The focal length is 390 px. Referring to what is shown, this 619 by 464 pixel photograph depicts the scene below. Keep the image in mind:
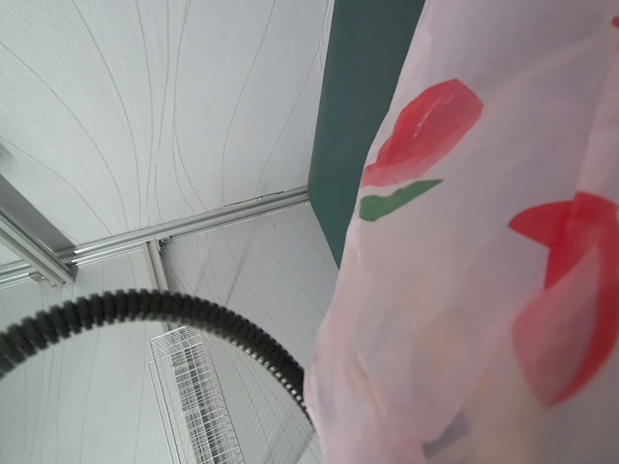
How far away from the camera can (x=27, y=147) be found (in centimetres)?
66.0

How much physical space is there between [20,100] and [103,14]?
170mm

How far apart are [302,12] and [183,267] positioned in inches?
22.83

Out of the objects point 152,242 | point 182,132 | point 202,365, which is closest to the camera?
point 182,132

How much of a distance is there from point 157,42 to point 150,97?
9.6cm

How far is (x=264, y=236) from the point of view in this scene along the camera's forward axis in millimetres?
1014

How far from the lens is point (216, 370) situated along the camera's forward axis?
849 mm

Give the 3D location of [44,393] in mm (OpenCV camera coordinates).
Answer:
(-519, 302, 821)

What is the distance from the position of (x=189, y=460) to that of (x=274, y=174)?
1.980ft

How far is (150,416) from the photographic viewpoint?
81.3cm

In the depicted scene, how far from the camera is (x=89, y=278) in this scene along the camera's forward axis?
916mm

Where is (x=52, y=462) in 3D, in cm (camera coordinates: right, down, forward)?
(-48.2, 41.1, 77.5)

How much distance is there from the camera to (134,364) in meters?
0.851

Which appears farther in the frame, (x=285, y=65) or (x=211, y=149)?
(x=211, y=149)

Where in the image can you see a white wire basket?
(209,453)

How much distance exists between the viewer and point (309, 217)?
41.20 inches

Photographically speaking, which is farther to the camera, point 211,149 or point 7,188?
point 211,149

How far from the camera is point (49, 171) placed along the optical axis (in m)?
0.716
